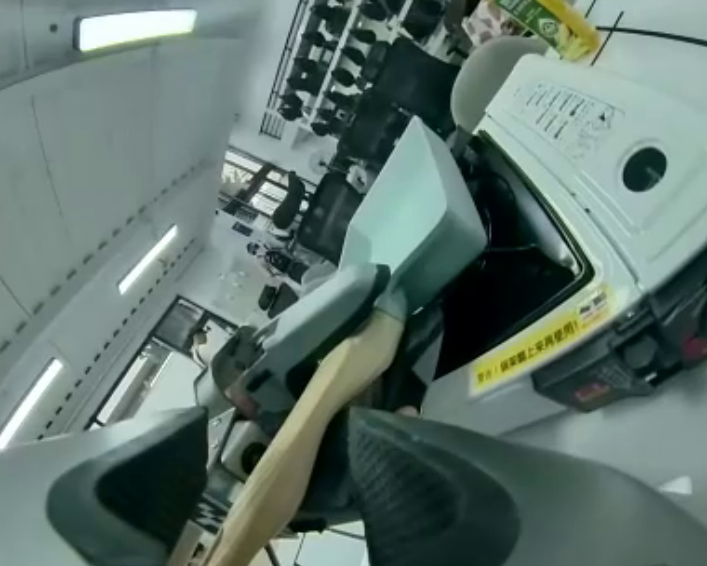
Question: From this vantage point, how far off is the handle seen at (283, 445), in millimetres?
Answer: 104

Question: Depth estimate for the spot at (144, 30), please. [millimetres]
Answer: 1070

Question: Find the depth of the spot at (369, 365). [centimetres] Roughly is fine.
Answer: 14

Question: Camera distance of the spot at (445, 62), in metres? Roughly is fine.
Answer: 1.68

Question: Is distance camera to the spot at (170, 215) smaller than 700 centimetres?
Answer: Yes.

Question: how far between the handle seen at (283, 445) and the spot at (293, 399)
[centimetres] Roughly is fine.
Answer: 6

